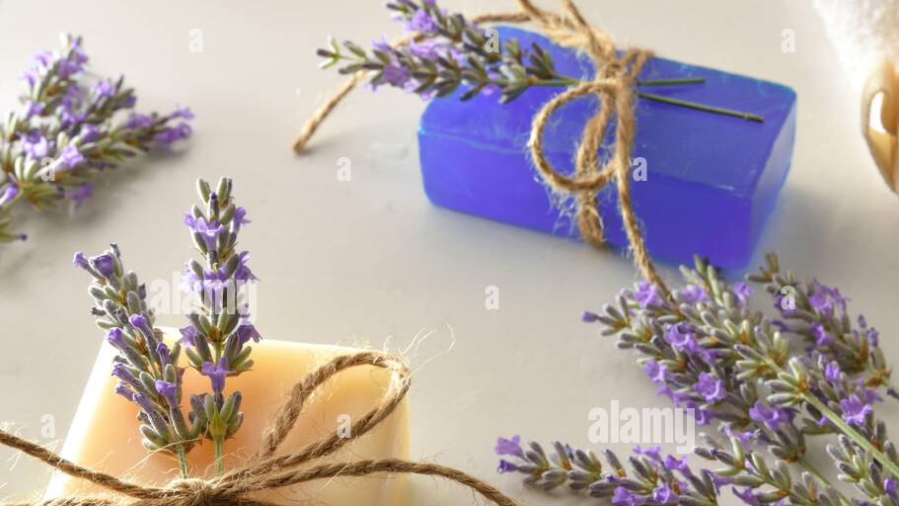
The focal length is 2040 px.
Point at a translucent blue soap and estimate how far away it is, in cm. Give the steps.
Location: (672, 146)
Edges: (418, 149), (787, 167)
Apparent span = sqrt((787 - 418)^2 + (167 - 149)^2) = 369 px
True span ≈ 8.4 cm
Distance = focal length * true span / apparent span = 2040 * 8.4 / 369 = 46.4 cm
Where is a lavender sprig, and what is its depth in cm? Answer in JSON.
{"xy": [217, 339], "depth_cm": 37.2}
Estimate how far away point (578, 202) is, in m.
0.46
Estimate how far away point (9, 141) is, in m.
0.47
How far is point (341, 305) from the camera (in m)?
0.46
